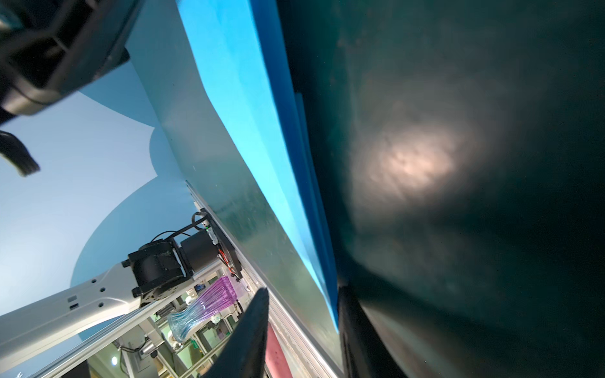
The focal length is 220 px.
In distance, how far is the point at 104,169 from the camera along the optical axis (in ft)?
1.824

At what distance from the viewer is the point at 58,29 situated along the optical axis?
0.196 ft

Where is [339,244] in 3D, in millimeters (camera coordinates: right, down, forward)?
(14, 20, 86)

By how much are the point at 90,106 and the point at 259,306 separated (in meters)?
0.699

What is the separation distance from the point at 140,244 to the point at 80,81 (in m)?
0.723

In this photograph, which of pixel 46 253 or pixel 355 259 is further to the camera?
pixel 46 253

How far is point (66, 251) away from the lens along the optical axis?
55.6cm

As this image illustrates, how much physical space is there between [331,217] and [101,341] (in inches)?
33.76

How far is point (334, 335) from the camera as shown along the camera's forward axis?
144 millimetres

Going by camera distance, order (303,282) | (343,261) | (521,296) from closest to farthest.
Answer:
(521,296)
(343,261)
(303,282)

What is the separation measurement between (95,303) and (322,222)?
0.384 metres

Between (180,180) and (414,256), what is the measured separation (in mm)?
731

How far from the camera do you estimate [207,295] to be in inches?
31.01

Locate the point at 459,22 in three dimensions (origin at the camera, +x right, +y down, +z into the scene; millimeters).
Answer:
(24, -23, 31)

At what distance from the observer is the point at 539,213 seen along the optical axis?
0.112 ft

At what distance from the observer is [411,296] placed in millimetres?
65

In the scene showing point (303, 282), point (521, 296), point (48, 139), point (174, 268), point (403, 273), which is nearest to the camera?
point (521, 296)

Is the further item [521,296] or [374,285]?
[374,285]

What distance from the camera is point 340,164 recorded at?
0.214 feet

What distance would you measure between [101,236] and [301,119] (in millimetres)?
764

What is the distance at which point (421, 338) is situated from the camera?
0.070 m

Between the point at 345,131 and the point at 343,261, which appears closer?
the point at 345,131

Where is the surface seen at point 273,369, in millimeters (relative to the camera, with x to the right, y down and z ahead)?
(-38, 219, 294)
